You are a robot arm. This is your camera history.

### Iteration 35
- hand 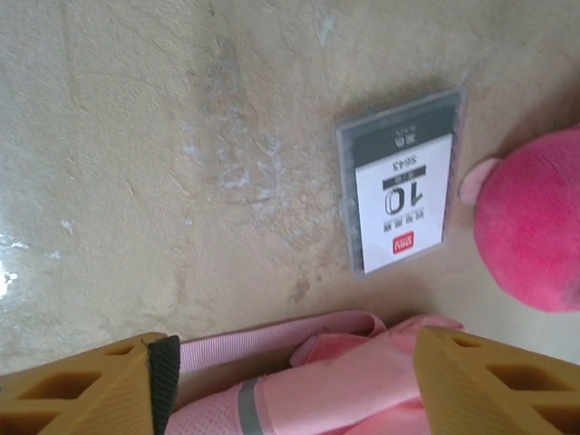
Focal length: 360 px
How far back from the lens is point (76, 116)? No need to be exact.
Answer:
110 mm
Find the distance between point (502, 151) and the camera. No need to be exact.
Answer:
178 mm
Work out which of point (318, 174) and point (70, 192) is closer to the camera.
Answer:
point (70, 192)

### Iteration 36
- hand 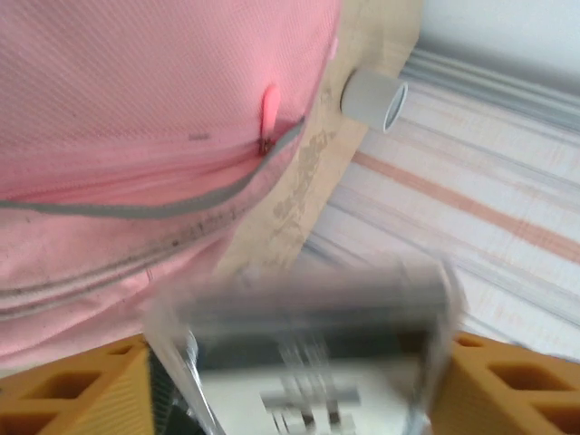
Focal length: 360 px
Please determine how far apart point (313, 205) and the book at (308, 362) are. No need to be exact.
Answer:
572 mm
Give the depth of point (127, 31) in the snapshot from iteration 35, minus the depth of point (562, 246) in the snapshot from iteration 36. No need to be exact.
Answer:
-543 mm
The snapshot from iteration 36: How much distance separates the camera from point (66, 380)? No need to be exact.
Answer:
72 mm
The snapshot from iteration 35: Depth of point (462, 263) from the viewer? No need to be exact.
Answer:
225 mm
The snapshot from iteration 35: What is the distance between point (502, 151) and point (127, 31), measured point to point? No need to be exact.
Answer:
174 mm
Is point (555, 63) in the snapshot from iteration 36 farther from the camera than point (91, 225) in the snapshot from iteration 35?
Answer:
yep
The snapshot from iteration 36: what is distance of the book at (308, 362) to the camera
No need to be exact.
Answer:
70 mm
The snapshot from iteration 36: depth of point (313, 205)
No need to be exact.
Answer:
638 mm
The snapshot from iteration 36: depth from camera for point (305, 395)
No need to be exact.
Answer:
75 mm
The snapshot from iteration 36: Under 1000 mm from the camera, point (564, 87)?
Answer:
yep
